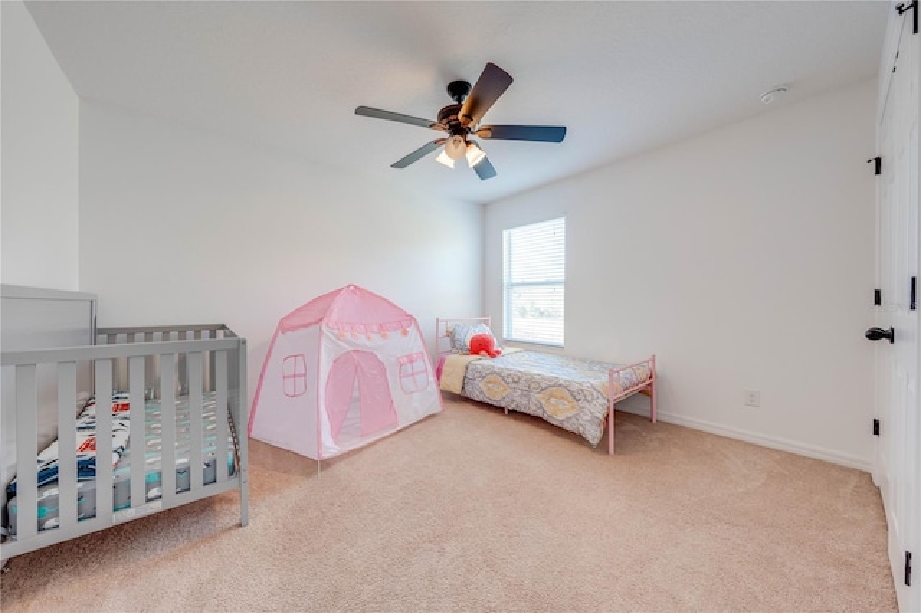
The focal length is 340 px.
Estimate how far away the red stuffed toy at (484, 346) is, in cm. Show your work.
Edge pixels: (467, 349), (501, 349)
True span ≈ 34.0 cm
Apparent span = 501 − 467 = 34 px
Distance = focal length × true span ÷ apparent span = 340 × 34.0 ÷ 34 = 340.0 cm
